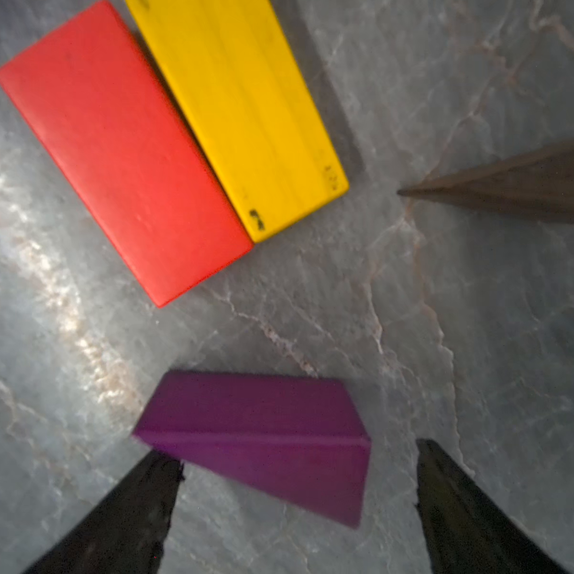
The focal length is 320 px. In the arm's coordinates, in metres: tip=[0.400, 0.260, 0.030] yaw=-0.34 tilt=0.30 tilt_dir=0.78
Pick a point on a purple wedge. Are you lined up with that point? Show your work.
Purple wedge: at (269, 437)
Going straight down, the gripper lands at: (286, 426)
Error right in the picture ≈ -0.007 m
Error up in the picture ≈ 0.017 m, after correcting for the viewing angle (in raw pixels, the point is below the landing spot)
Picture right, in the arm's axes = (cos(yaw), sin(yaw)) = (cos(-0.34), sin(-0.34)) = (0.943, -0.333)
Picture up, in the arm's axes = (-sin(yaw), cos(yaw)) = (0.333, 0.943)
Move = error right * picture right + error up * picture up = -0.007 * (0.943, -0.333) + 0.017 * (0.333, 0.943) = (-0.001, 0.018) m
Target = tip + move = (0.400, 0.260) + (-0.001, 0.018) = (0.399, 0.278) m
Length of the move = sqrt((-0.001)^2 + 0.018^2) = 0.018 m
Lined up (within 0.02 m)? 0.018 < 0.02, so yes
